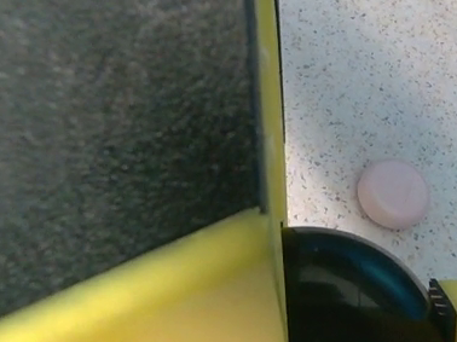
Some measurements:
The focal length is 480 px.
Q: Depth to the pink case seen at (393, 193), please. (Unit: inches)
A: about 12.6 inches
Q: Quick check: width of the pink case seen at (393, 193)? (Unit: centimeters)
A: about 4.8 centimeters
